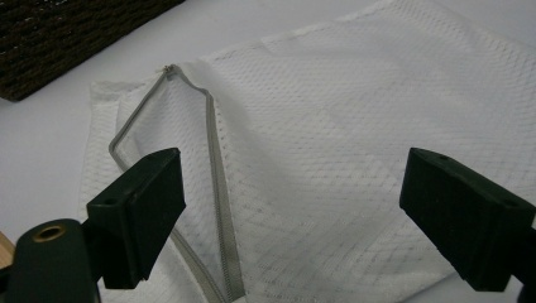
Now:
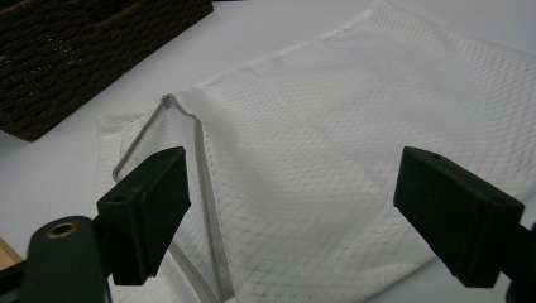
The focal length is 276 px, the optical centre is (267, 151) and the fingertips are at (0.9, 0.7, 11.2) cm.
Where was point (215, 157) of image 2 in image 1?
[228, 139]
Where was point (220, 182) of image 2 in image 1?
[233, 167]
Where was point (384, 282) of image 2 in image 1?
[408, 290]
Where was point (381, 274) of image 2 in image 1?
[404, 282]
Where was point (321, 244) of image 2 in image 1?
[340, 244]
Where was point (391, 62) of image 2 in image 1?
[415, 54]
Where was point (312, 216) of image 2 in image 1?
[332, 213]
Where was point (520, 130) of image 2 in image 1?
out of view
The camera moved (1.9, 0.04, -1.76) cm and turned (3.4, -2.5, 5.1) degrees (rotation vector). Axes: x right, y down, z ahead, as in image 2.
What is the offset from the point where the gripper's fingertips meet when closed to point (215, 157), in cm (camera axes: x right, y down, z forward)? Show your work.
Same point in image 1: (228, 139)
Lens distortion: small
Corrected for the turn = (228, 139) rotated by (-3.4, 2.5, -5.1) degrees = (240, 158)
Shift in x = 240 − 215 = 25 px
Pixels from centre = 240 − 267 = -27 px
Depth = (focal length × move right − pixels from centre × move ahead) ÷ shift = (276 × 1.9 − (-27) × (-1.76)) ÷ 25 = (524.4 − 47.52) ÷ 25 = 476.88 ÷ 25 = 19.1 cm
Right of the camera = (x − centre x) × depth ÷ focal length = (215 − 267) × 19.1 ÷ 276 = -3.6 cm
Down from the camera = (y − centre y) × depth ÷ focal length = (157 − 151) × 19.1 ÷ 276 = 0.4 cm
From the fingertips = (right, down, depth) − fingertips = (-3.6, 0.4, 19.1) − (0.9, 0.7, 11.2) = (-4.5, -0.3, 7.9) cm
Between the fingers? no
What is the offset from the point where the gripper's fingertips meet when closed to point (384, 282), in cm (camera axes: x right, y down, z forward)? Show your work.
Same point in image 1: (408, 290)
Lens distortion: small
Corrected for the turn = (408, 290) rotated by (-3.4, 2.5, -5.1) degrees = (442, 300)
Shift in x = 442 − 384 = 58 px
Pixels from centre = 442 − 267 = 175 px
Depth = (focal length × move right − pixels from centre × move ahead) ÷ shift = (276 × 1.9 − 175 × (-1.76)) ÷ 58 = (524.4 − (-308)) ÷ 58 = 832.4 ÷ 58 = 14.4 cm
Right of the camera = (x − centre x) × depth ÷ focal length = (384 − 267) × 14.4 ÷ 276 = 6.1 cm
Down from the camera = (y − centre y) × depth ÷ focal length = (282 − 151) × 14.4 ÷ 276 = 6.8 cm
From the fingertips = (right, down, depth) − fingertips = (6.1, 6.8, 14.4) − (0.9, 0.7, 11.2) = (5.2, 6.1, 3.2) cm
Between the fingers? no
